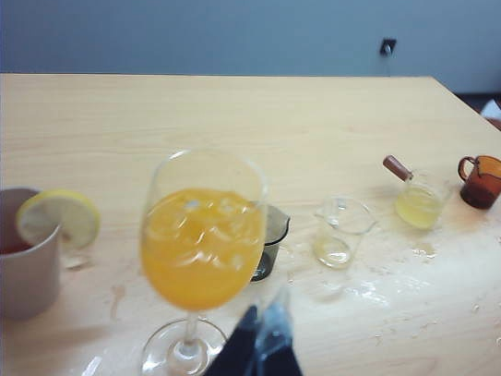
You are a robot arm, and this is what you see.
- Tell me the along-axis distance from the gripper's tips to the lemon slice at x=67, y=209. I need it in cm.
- approx. 19.9 cm
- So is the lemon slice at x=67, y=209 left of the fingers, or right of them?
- left
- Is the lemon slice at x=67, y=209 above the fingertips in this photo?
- yes
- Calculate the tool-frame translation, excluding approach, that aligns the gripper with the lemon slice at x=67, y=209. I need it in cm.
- 17.4 cm left; 11.5 cm down
